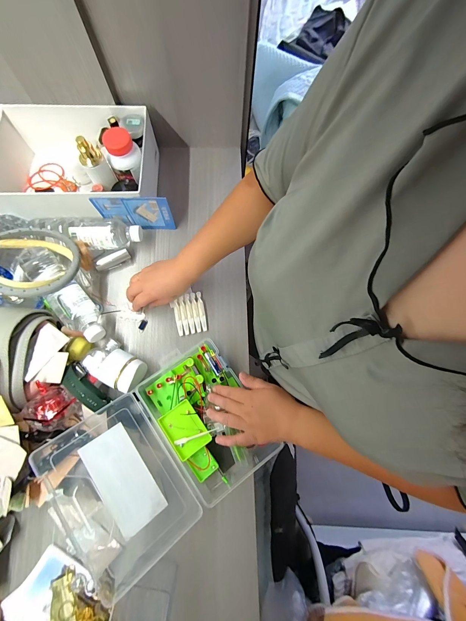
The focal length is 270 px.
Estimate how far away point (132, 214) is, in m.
0.527
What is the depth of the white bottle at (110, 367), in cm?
47.7
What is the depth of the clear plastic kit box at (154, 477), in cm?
44.1
